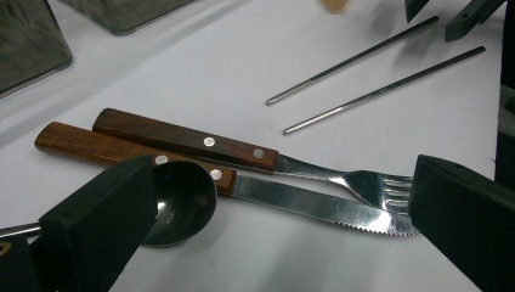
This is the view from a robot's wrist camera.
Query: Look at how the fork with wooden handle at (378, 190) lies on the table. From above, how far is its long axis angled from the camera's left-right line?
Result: Approx. 8 deg
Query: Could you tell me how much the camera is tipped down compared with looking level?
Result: Approx. 54 deg
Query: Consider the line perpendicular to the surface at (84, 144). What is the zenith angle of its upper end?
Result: Approx. 9 deg
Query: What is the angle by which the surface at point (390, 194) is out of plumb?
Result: Approx. 87 deg
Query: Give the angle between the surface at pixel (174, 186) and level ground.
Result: Approx. 27 deg
